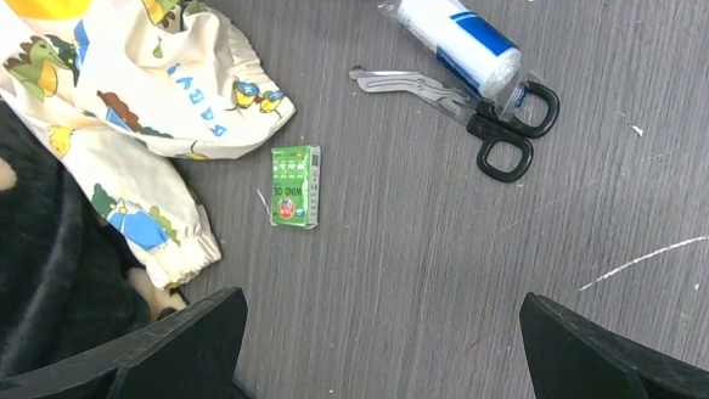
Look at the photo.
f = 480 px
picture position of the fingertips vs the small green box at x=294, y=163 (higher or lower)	Lower.
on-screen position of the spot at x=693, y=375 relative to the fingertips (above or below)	Below.
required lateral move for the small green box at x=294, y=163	Left.
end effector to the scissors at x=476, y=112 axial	18 cm.
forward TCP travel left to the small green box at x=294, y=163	19 cm.
